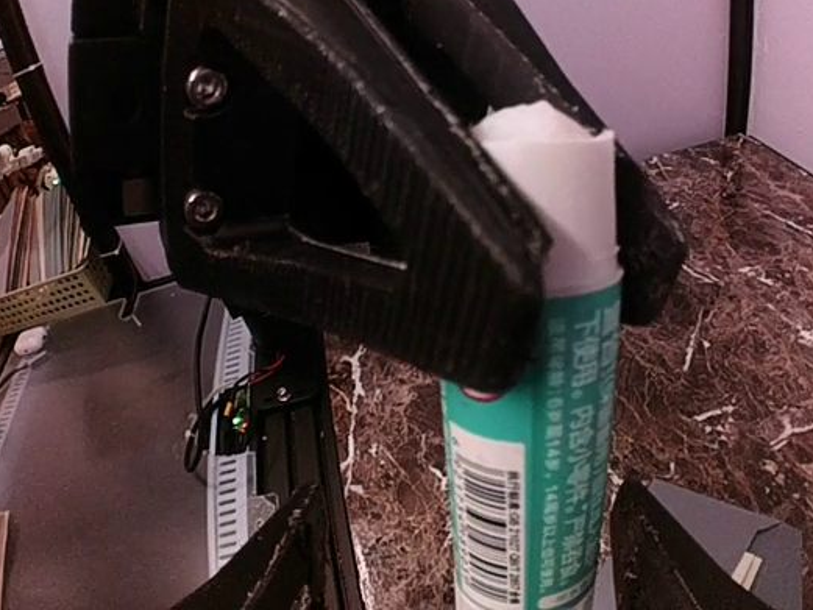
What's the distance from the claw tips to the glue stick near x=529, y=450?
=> 4.5 cm.
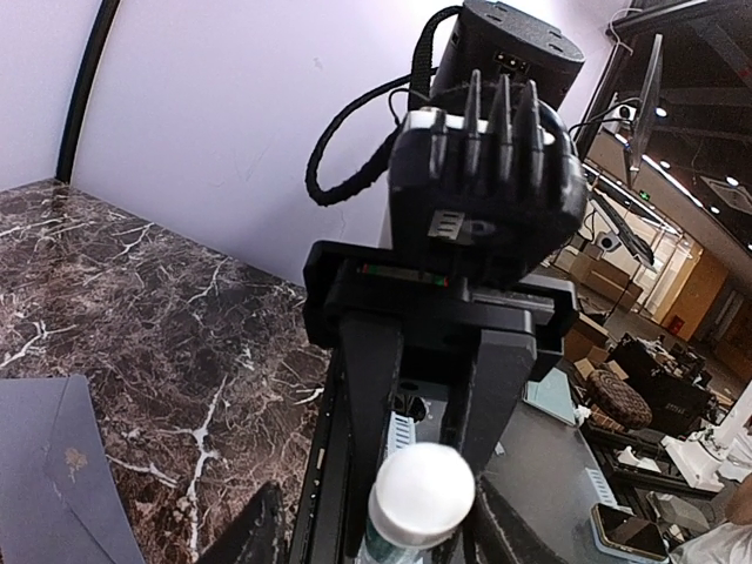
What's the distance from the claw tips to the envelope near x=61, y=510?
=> 29.0 cm.
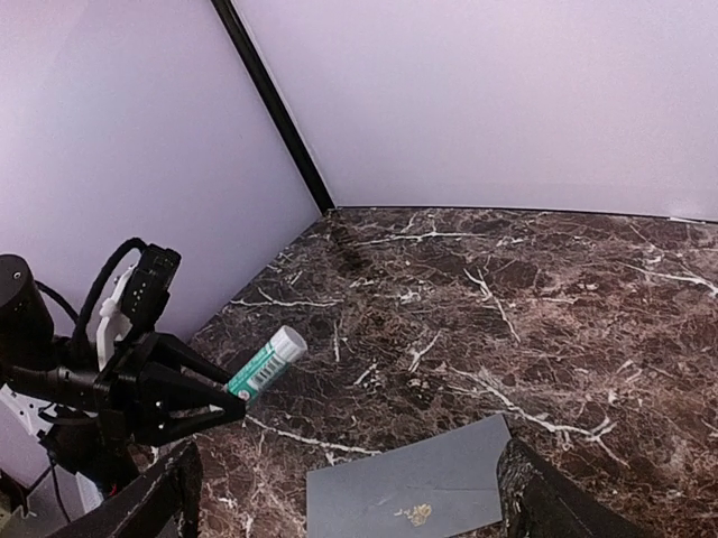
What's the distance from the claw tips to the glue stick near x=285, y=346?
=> 16.3 cm.
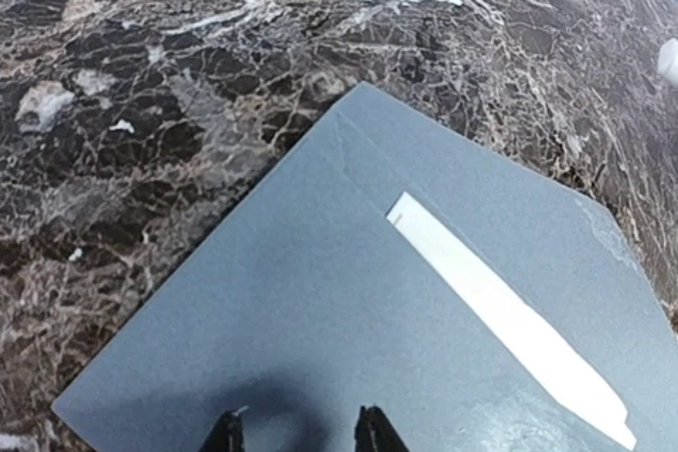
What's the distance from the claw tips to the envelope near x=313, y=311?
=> 3.1 cm.
